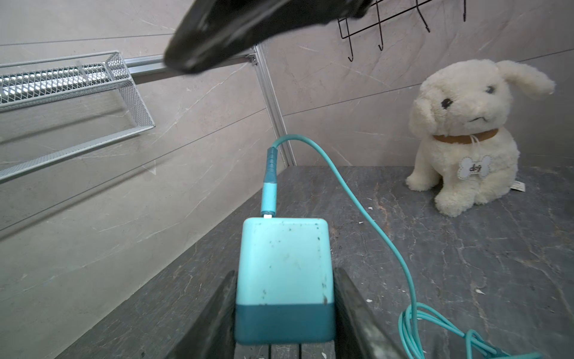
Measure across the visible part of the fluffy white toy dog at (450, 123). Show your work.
Real span ≈ 18.0 cm
Edge pixels: (413, 107), (518, 154)
Apparent span = √((518 − 413)² + (154 − 107)²) = 115 px
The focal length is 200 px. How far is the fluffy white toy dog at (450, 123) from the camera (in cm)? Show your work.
Depth = focal length × real span / apparent span = 200 × 18.0 / 115 = 31.3 cm
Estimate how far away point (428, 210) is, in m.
0.374
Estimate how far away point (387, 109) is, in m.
0.556
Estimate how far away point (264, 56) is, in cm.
71.3
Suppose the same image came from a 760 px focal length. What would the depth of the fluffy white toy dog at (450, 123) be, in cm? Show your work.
Depth = focal length × real span / apparent span = 760 × 18.0 / 115 = 119.0 cm
